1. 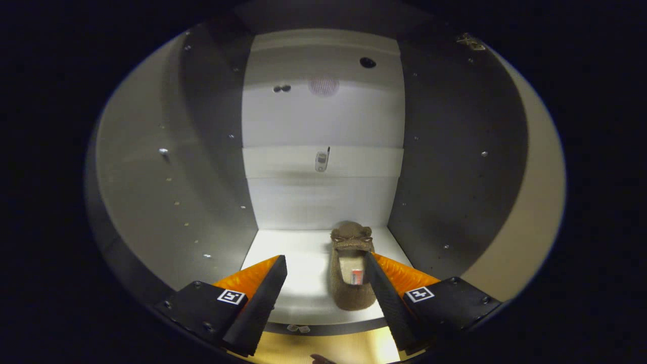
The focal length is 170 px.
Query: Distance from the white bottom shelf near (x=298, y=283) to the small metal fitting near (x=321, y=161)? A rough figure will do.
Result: around 10 in
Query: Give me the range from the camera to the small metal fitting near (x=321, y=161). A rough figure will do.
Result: around 13 in
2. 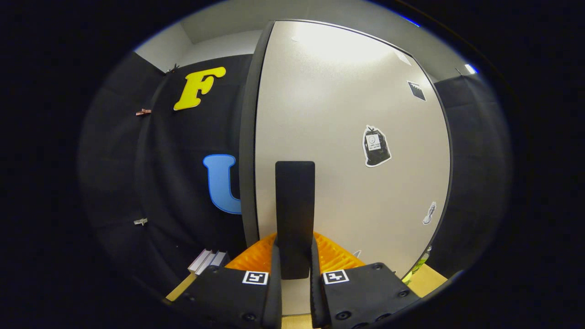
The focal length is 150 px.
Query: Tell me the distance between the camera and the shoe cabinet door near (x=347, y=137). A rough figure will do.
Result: around 6 in
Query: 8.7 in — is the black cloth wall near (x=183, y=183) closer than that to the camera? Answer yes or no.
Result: no
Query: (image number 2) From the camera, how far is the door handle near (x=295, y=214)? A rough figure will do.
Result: around 4 in
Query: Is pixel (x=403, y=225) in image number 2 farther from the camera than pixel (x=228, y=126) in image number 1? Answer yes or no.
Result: no
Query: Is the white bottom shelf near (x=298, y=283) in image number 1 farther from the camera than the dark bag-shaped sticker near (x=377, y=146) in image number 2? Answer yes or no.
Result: yes
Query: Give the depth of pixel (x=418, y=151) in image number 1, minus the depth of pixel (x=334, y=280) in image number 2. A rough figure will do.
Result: 8 in
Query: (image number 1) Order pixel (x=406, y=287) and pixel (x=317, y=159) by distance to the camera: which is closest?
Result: pixel (x=406, y=287)
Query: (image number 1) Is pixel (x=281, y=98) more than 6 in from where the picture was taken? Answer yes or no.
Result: yes
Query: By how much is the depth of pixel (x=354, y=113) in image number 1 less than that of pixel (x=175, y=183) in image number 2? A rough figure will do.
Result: 10 in
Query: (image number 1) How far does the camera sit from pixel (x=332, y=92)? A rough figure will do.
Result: around 11 in
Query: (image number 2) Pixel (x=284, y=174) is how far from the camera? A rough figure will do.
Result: around 4 in
